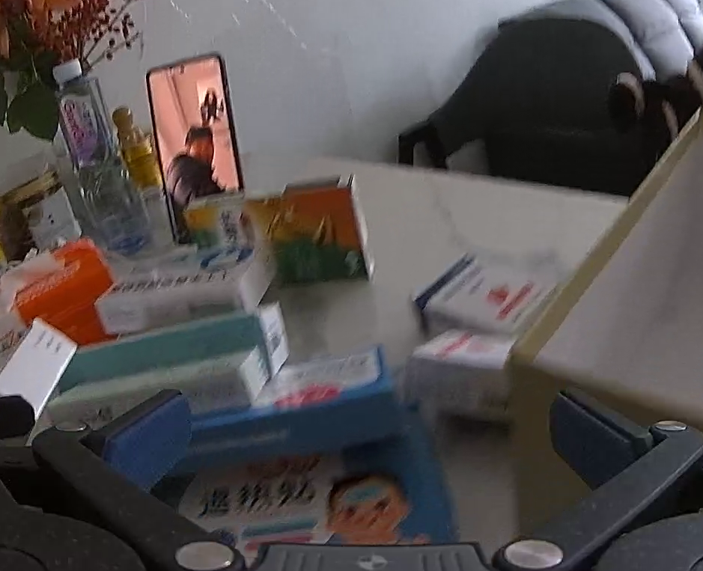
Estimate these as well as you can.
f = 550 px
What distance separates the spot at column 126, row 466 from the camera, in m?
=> Maybe 0.094 m.
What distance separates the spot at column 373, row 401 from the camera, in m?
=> Maybe 0.247 m.
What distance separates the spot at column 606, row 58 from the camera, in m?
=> Maybe 0.973 m.
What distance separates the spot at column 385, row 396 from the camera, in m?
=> Maybe 0.247 m.
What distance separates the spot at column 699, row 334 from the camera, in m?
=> Maybe 0.305 m.
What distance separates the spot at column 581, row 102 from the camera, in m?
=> Maybe 1.058 m.
